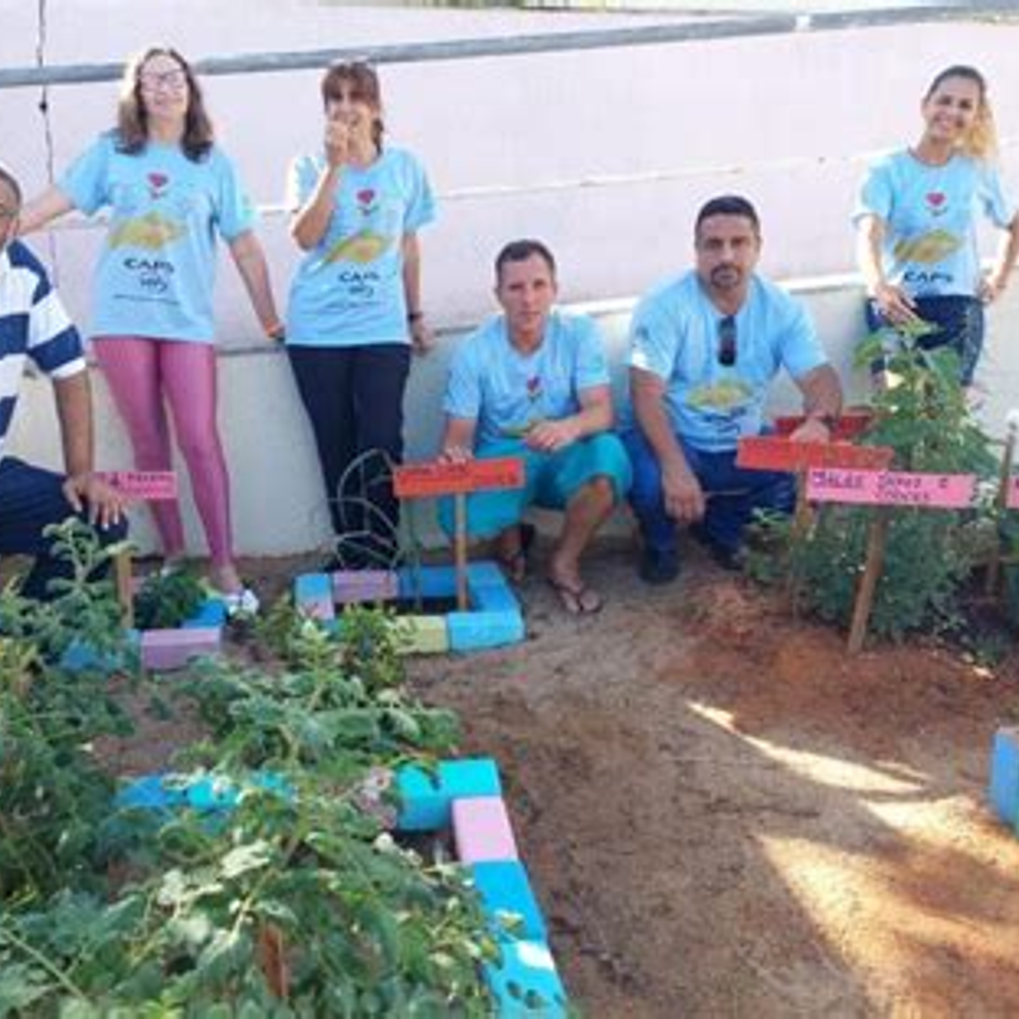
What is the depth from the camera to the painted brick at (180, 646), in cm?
381.8
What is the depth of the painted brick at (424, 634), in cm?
393.8
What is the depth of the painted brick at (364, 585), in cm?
429.7
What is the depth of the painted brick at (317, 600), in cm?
415.6
